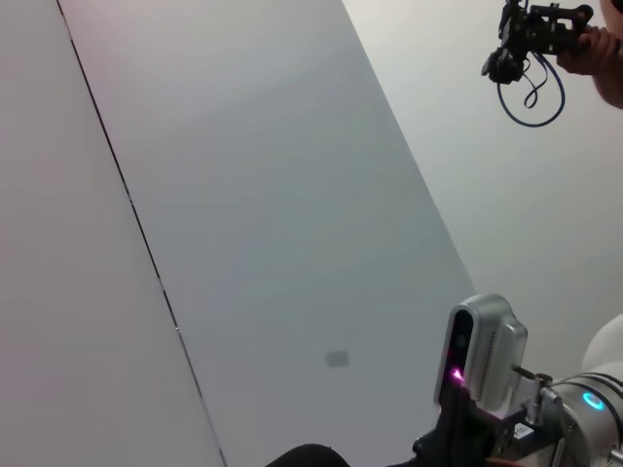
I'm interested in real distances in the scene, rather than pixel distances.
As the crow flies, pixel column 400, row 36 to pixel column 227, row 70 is 1.130 metres.
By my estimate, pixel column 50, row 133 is 0.771 metres from the camera.
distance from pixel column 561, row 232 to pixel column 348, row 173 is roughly 0.982 metres
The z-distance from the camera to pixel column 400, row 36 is 1.888 metres.
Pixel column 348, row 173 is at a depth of 0.865 metres.
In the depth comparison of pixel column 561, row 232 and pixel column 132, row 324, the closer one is pixel column 132, row 324.
